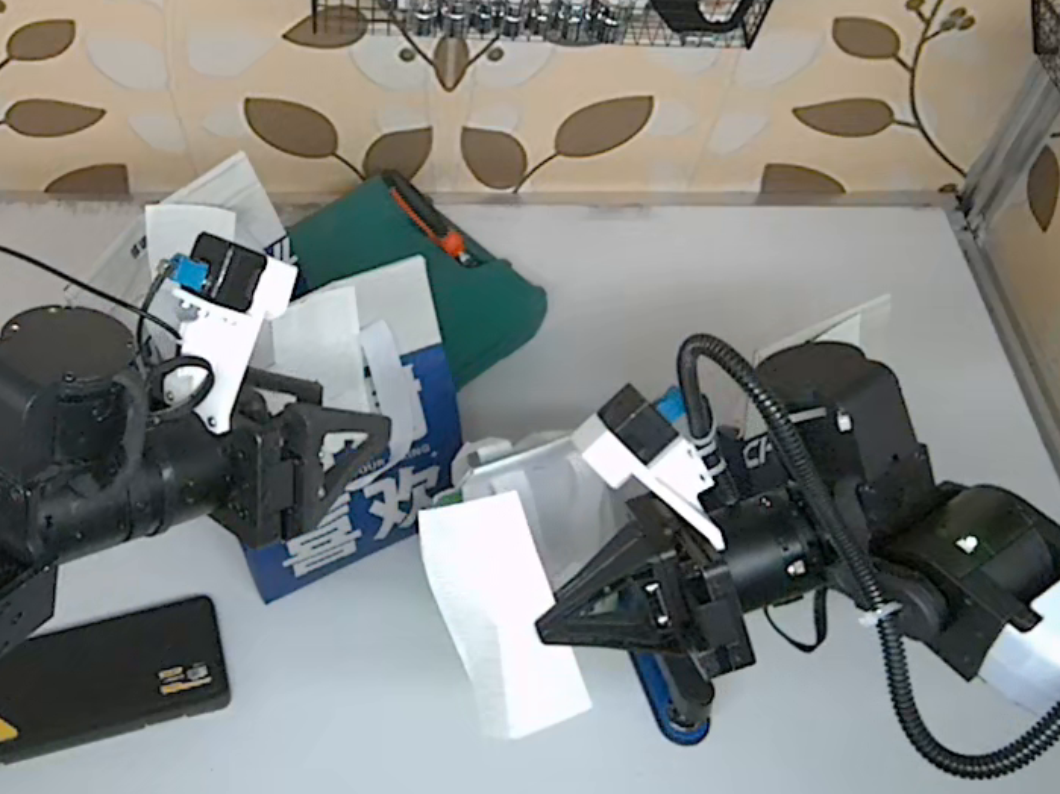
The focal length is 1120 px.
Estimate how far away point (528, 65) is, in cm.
113.4
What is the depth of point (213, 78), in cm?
114.2
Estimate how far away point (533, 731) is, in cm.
63.3
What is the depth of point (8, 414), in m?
0.45
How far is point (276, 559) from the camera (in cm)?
89.8
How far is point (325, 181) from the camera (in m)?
1.22
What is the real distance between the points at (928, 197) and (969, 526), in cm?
81.6
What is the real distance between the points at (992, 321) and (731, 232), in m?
0.27
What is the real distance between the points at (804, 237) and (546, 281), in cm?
30.1
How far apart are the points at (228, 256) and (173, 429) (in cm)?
8.8
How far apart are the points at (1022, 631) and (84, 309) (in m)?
0.44
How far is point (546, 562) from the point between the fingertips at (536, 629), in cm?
4.0
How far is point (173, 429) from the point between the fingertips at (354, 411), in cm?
12.6
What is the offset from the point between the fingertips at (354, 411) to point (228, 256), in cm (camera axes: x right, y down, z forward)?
-5.8, -8.3, -10.0
